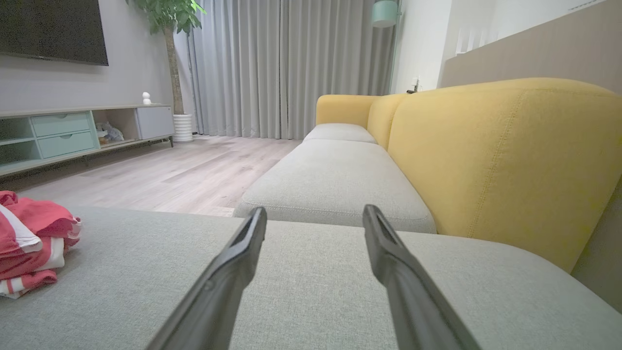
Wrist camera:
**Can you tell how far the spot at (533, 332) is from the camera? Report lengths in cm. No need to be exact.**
Its depth is about 25 centimetres.

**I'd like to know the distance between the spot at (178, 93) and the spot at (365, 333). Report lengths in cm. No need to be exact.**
Looks like 356 centimetres.

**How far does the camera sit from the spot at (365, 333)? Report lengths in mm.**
Depth: 239 millimetres.

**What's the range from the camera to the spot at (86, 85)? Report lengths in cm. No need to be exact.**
Close to 209 centimetres.

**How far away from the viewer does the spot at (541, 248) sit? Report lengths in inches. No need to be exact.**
It's about 21 inches away.

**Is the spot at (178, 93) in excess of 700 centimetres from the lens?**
no

